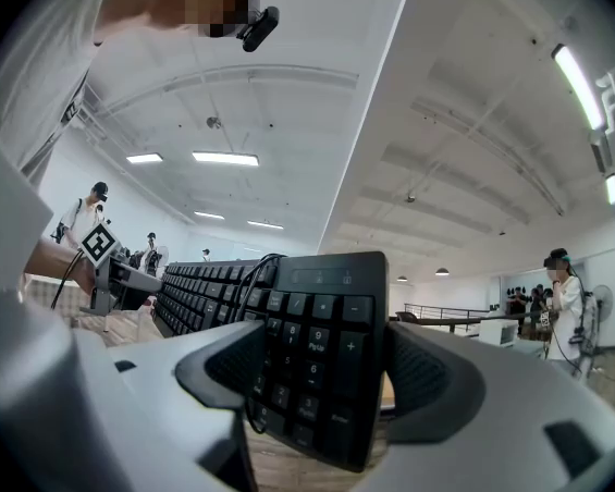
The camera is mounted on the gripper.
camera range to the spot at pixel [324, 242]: 336.1 cm
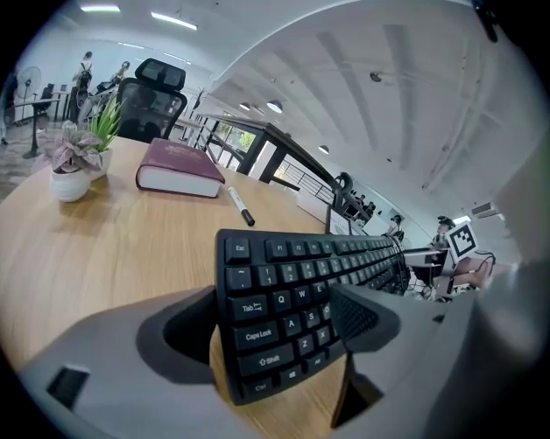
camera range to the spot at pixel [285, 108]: 521.2 cm
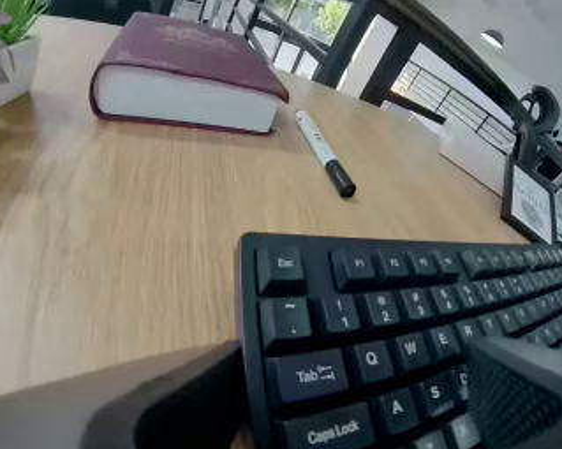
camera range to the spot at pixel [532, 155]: 57.2 cm
